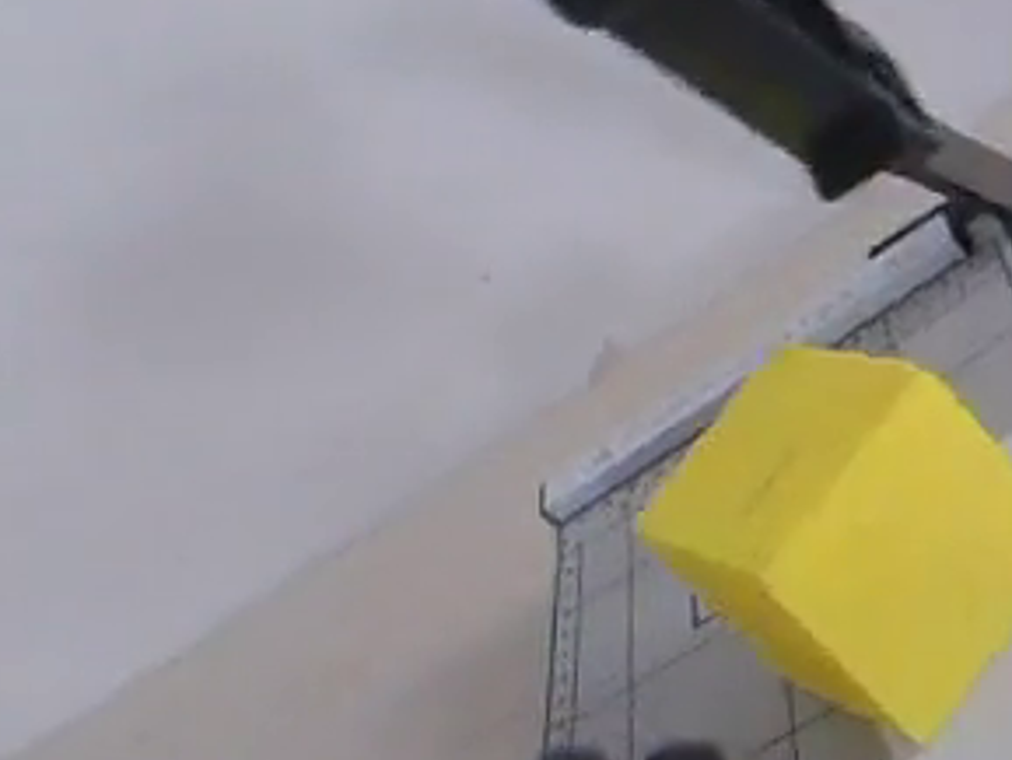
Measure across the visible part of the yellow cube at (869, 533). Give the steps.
Physical size ≈ 8.7 cm
Edge pixels: (722, 410), (1004, 645)
Size in pixels = √((1004 − 722)² + (645 − 410)²) = 367 px
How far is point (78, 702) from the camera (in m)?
0.84
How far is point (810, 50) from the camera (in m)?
0.28
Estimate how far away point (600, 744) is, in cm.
46.7
